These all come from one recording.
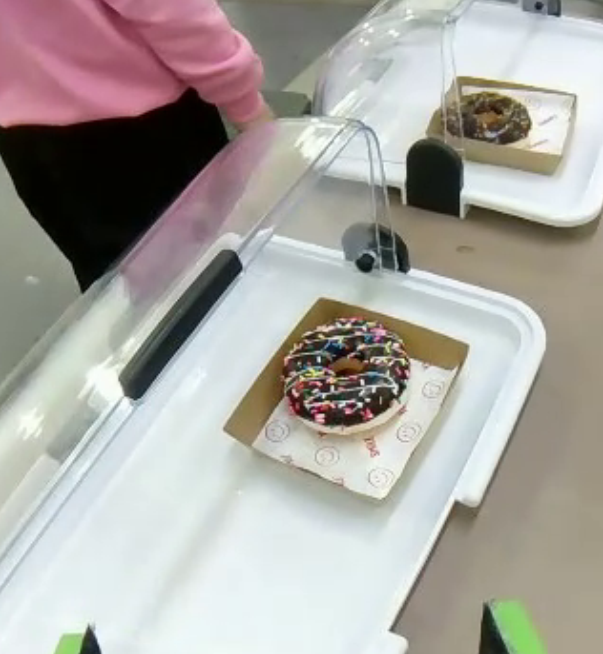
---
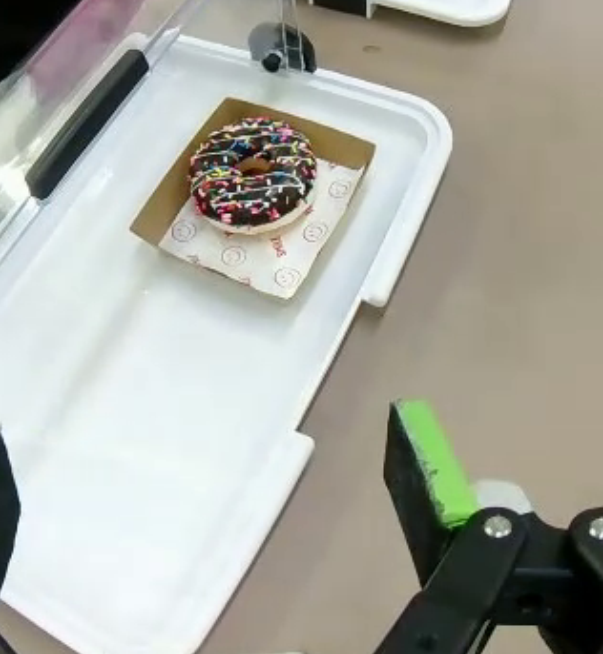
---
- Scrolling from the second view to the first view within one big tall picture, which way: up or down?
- Up
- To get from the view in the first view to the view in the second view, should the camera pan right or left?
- Right
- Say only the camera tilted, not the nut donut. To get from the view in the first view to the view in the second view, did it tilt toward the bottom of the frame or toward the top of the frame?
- Toward the bottom of the frame
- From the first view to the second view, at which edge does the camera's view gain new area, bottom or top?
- Bottom
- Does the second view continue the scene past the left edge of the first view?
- No
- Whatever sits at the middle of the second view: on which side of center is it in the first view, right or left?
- Right
